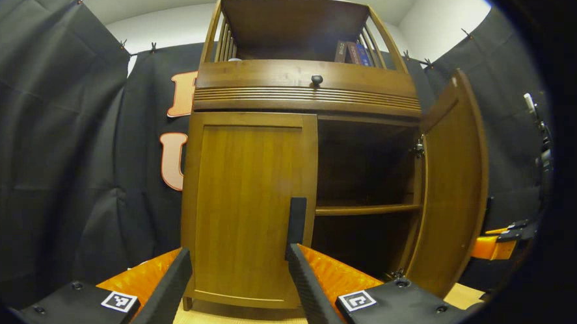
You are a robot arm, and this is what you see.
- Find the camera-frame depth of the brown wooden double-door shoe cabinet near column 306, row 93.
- ~0.44 m
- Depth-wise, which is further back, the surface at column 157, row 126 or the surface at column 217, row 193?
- The surface at column 157, row 126
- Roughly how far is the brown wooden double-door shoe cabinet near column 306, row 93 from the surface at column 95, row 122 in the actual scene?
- ~0.99 m
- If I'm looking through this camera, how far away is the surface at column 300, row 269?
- ~0.13 m
